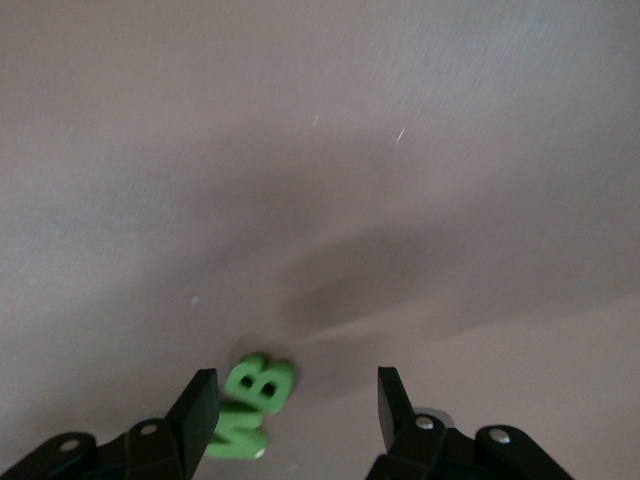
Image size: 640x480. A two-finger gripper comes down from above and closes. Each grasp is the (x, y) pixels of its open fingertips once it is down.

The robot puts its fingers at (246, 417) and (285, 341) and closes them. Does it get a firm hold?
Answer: No

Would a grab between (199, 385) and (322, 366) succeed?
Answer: Yes

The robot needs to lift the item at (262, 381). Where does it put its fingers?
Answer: [[210, 364], [311, 394]]

